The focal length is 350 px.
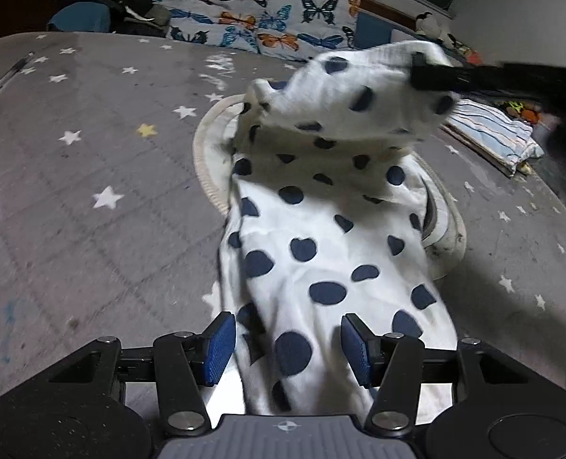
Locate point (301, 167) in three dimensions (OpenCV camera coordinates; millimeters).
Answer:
(17, -58, 326)

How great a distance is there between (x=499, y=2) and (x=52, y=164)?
3.130 meters

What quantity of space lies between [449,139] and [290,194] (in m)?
0.433

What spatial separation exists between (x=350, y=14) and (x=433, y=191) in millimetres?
1790

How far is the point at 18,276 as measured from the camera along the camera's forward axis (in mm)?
171

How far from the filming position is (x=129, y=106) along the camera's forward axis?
13.30 inches

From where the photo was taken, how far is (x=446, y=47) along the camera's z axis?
2049 millimetres

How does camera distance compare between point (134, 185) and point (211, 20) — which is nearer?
point (134, 185)

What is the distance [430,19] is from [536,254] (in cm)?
229.5

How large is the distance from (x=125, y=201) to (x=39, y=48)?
422 mm

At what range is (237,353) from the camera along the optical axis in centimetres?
18.5

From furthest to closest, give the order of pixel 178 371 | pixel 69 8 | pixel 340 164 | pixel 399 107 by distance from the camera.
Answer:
pixel 69 8 > pixel 340 164 > pixel 399 107 > pixel 178 371

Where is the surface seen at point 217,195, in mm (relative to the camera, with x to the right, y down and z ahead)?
(-52, -28, 277)

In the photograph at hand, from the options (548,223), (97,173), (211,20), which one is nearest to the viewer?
(97,173)

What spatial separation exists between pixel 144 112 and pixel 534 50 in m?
2.619

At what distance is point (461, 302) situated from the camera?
0.886 feet

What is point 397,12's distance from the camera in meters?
2.135

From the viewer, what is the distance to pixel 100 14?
107.8 centimetres

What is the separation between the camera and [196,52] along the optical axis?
20.33 inches

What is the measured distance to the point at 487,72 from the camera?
6.90 inches

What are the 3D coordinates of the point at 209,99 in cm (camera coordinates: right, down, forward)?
(-8.8, -15.6, 39.4)

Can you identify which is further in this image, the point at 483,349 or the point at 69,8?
the point at 69,8

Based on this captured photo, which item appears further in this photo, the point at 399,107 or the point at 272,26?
the point at 272,26
